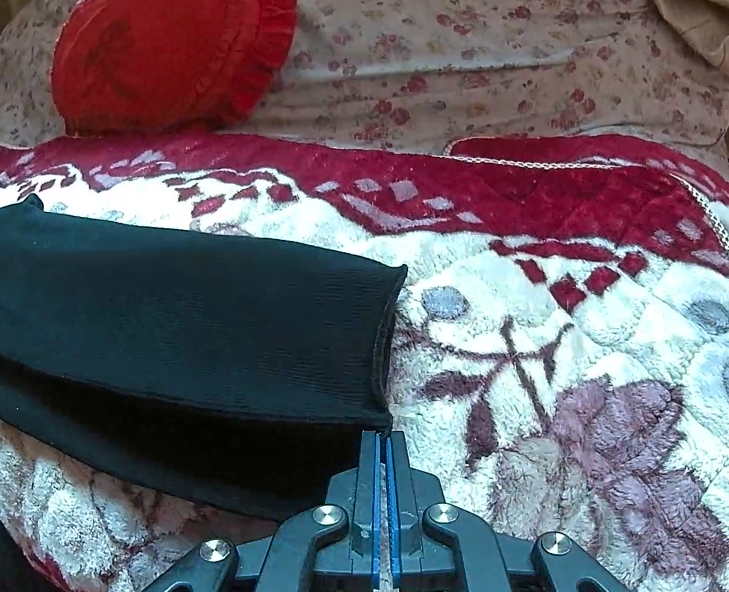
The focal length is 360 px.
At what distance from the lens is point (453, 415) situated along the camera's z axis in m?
0.149

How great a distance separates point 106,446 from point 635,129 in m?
0.634

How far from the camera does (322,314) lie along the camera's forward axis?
0.493 feet

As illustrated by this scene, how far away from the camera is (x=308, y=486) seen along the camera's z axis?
0.119 m

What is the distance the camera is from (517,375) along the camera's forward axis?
16.8 cm

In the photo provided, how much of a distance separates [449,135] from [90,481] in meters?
0.484

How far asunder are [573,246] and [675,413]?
0.148 m

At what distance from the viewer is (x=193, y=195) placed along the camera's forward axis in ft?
0.814

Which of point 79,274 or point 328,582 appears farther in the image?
point 79,274

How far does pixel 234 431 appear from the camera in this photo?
0.416ft

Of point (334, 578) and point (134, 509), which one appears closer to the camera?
point (334, 578)

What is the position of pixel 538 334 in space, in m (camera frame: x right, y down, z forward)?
(0.100, 0.020, 0.191)

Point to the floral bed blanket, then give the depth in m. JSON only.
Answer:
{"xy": [605, 357], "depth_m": 0.176}

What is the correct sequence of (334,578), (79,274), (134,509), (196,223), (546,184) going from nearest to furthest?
(334,578) → (134,509) → (79,274) → (196,223) → (546,184)

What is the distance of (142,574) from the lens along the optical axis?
10.4 centimetres

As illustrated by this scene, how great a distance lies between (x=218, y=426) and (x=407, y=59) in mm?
459

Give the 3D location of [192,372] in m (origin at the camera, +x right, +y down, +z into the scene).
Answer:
(-0.068, 0.028, 0.128)

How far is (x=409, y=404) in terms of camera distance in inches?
6.06
